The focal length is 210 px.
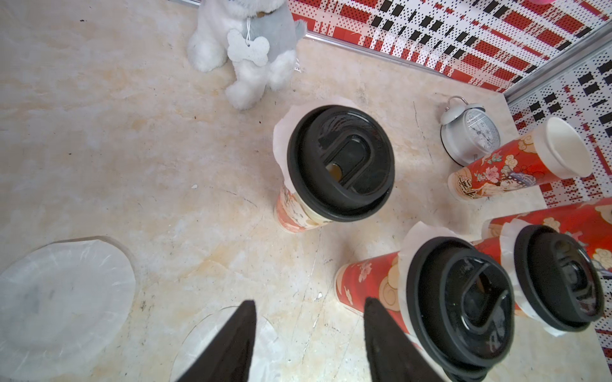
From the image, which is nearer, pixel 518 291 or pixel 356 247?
pixel 518 291

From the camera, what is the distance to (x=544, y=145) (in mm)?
297

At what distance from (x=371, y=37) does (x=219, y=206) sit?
51.8 centimetres

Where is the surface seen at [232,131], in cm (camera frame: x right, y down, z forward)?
(-12.0, -8.3, 33.4)

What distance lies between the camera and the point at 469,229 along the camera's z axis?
42.8 cm

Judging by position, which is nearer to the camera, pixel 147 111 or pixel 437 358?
pixel 437 358

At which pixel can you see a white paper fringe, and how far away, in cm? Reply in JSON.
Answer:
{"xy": [281, 132], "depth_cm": 16.6}

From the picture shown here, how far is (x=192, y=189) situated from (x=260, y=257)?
127 millimetres

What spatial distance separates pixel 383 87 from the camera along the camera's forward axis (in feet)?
1.575

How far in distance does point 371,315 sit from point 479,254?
12.9 cm

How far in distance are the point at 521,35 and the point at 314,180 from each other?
726mm

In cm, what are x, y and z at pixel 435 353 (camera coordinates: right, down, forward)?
(8.4, 10.3, 14.3)

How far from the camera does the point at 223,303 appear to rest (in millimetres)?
262

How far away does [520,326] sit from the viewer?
395 millimetres

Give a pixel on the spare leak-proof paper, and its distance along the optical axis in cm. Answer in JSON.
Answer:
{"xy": [65, 291], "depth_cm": 22.1}

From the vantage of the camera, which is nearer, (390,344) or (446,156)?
(390,344)

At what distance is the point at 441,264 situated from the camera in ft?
0.510

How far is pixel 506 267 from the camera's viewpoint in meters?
0.210

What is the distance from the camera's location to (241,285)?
27.4cm
